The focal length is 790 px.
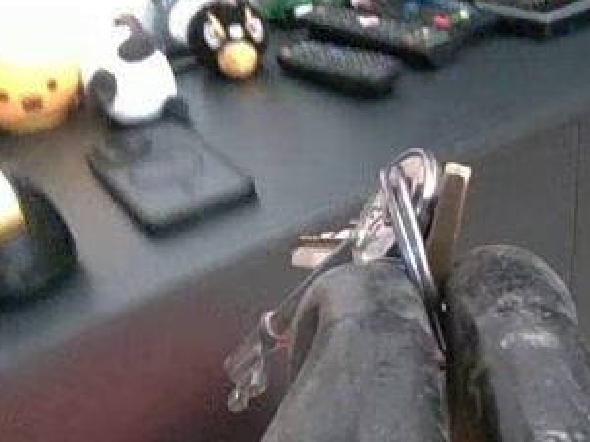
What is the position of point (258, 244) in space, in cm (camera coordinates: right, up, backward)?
(-2.1, -1.5, -47.2)

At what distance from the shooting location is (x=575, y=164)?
23.67 inches

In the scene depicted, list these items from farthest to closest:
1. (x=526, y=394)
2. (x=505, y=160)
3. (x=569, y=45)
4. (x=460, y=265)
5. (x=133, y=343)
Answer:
(x=569, y=45)
(x=505, y=160)
(x=133, y=343)
(x=460, y=265)
(x=526, y=394)

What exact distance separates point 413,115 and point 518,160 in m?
0.084

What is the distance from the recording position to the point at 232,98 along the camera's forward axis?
26.84 inches

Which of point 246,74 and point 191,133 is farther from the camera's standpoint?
point 246,74

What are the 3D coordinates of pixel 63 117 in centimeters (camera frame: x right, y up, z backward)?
(-19.6, 8.6, -71.7)

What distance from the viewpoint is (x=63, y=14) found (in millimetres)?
796

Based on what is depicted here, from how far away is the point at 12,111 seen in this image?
689 millimetres

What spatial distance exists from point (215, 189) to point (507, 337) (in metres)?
0.450

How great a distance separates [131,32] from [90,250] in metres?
0.264

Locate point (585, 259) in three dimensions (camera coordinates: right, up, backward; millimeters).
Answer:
(248, -32, -647)

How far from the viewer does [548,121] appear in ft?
1.866

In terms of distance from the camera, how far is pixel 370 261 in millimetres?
89

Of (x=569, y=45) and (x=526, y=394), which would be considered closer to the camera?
(x=526, y=394)

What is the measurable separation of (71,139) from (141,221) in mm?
182

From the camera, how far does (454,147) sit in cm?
53.3

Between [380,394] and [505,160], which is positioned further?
[505,160]

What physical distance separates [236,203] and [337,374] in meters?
0.442

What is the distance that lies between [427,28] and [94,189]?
1.085 ft

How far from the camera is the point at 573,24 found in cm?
71.8

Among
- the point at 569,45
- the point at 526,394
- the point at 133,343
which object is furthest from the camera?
the point at 569,45

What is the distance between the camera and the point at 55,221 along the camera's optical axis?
18.40 inches
